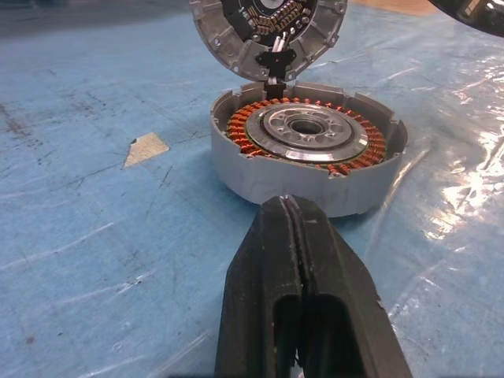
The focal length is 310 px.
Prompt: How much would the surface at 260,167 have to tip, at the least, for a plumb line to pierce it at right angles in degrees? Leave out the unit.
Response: 85

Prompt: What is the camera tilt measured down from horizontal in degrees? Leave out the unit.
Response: 40

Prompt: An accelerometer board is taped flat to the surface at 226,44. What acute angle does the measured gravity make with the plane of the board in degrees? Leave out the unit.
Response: 16

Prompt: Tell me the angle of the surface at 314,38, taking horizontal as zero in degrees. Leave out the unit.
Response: 69

